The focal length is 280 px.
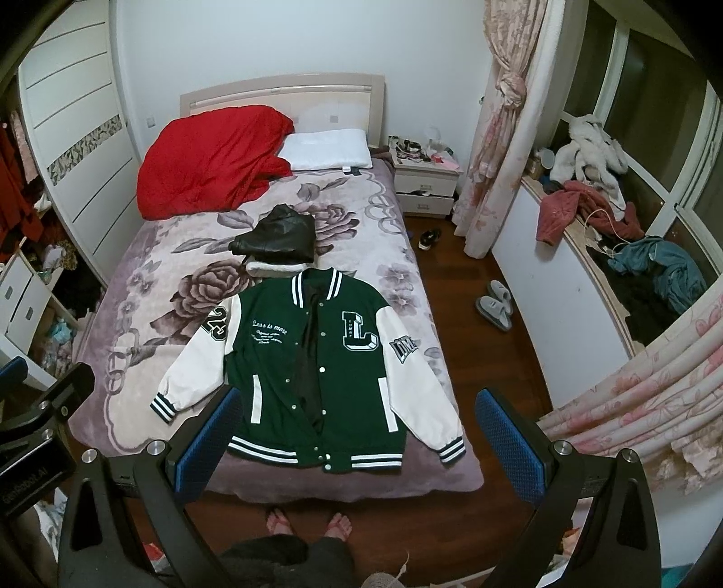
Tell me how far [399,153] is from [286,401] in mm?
1613

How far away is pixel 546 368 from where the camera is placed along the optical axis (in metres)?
1.14

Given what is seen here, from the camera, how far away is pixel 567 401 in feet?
3.14

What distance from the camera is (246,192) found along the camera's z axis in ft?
3.92

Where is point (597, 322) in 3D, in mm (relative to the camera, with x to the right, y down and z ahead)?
(949, 59, 810)

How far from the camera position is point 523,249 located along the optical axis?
4.327ft

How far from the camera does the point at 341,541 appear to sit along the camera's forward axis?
2.387 feet

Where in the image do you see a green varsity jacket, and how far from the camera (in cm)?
[316, 362], 73.3 cm

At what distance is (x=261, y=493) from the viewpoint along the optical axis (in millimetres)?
598

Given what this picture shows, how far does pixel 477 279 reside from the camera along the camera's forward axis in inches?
62.50

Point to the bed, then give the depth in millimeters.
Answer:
(136,326), 773 millimeters

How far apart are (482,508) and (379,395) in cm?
76.9

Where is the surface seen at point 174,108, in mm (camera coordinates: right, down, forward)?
(-1284, -1383, 1222)

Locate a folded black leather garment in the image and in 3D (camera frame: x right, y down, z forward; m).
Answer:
[278, 238], at (-0.271, -0.232, 0.880)

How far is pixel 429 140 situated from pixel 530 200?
853 millimetres

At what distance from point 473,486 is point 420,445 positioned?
267 millimetres

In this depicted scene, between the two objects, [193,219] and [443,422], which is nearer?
[443,422]

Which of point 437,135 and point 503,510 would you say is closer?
point 503,510

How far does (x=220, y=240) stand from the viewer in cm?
103.9
